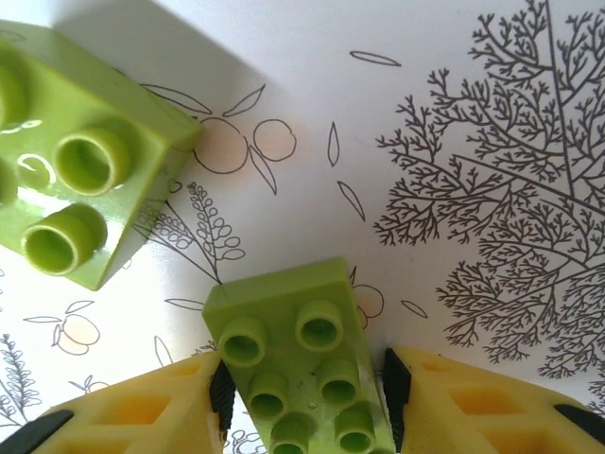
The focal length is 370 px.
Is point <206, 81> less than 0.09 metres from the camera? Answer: Yep.
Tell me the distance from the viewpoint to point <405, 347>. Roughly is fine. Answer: Its depth is about 9 centimetres.
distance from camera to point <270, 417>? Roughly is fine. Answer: 8 centimetres from the camera.
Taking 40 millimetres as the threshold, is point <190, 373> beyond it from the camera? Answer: Yep.
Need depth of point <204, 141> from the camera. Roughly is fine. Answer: Looks like 7 centimetres.
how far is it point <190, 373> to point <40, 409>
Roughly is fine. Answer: About 6 centimetres.
